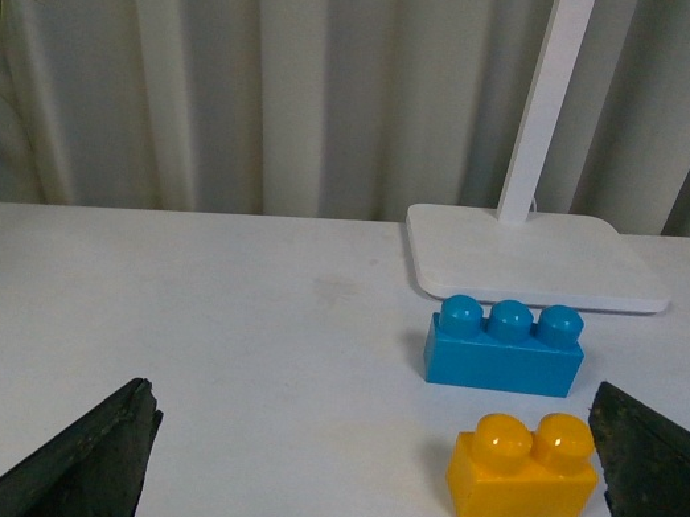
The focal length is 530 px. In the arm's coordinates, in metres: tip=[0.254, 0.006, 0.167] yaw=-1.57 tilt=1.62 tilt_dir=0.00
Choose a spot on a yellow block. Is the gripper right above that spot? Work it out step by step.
Yellow block: pixel (522, 471)
Going straight down, the gripper lands: below the image
Gap right in the image ≈ 0.092 m
Gap up in the image ≈ 0.107 m
Image right, in the arm's axes = (cos(yaw), sin(yaw)) = (cos(-1.57), sin(-1.57)) = (0.001, -1.000)
Image up, in the arm's axes = (-sin(yaw), cos(yaw)) = (1.000, 0.001)
Move = gap right · image right + gap up · image up = 0.092 · (0.001, -1.000) + 0.107 · (1.000, 0.001) = (0.107, -0.092) m
New position = tip + move = (0.254, 0.006) + (0.107, -0.092) = (0.361, -0.086) m
Length of the move = √(0.107² + (-0.092)²) = 0.141 m
Lined up (within 0.02 m)? 0.141 ≥ 0.02, so no
